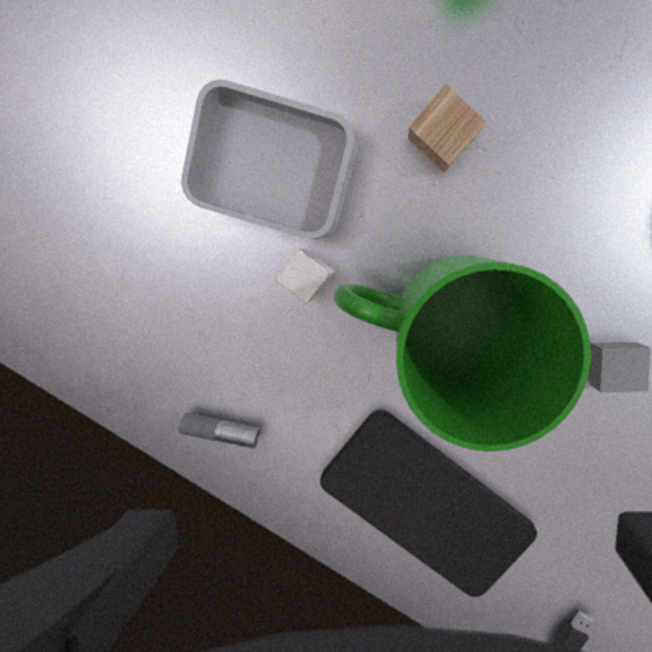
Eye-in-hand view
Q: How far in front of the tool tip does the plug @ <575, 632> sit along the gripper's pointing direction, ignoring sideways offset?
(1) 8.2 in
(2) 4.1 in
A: 1
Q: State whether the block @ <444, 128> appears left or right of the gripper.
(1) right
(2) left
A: 1
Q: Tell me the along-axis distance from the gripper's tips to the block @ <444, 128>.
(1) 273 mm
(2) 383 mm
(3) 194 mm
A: 3
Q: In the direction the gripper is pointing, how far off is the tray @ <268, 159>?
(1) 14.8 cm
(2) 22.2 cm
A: 2
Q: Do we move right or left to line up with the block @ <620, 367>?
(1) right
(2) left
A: 1
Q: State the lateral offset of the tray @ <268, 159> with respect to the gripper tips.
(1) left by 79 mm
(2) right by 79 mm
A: 1
